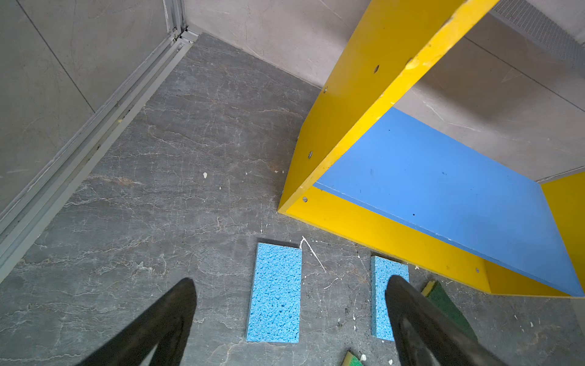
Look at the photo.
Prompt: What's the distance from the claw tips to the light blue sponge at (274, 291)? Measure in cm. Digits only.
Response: 24.7

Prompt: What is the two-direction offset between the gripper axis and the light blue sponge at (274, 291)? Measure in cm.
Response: 2.4 to the left; 20.1 down

